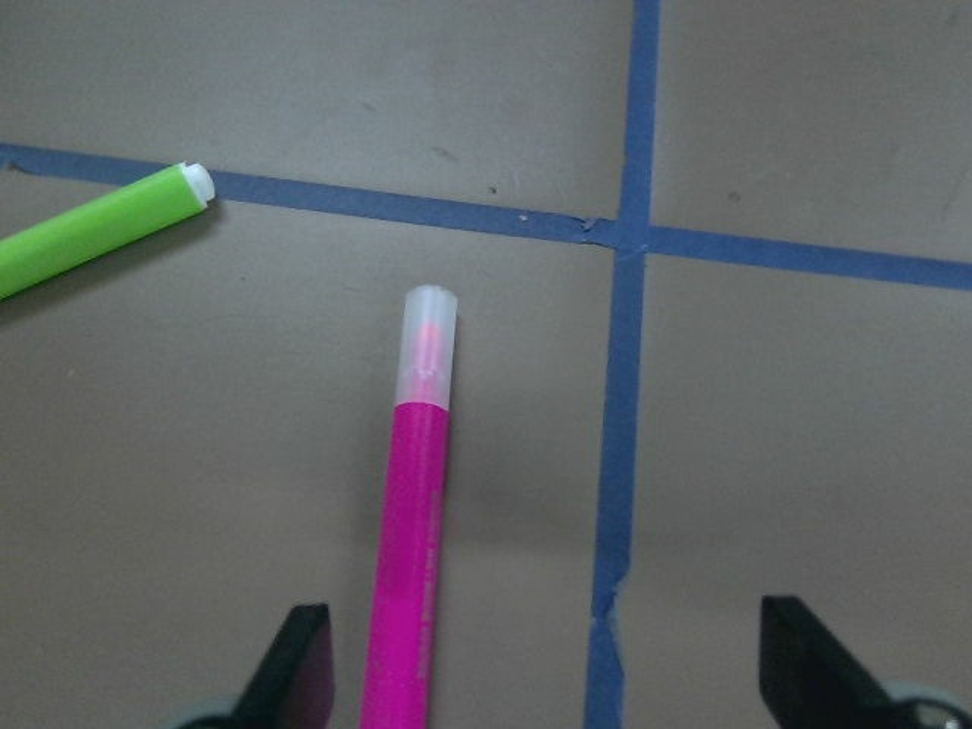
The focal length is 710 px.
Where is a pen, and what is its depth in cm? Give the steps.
Location: (403, 608)
Edges: (384, 506), (440, 510)
Size in the image = √((440 - 384)² + (510 - 506)²) = 56 px
Physical size ≈ 1.5 cm
Depth = focal length × physical size / size in the image = 710 × 1.5 / 56 = 19.0 cm
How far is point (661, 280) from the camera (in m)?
0.22
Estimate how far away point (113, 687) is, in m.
0.18
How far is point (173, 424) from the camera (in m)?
0.20
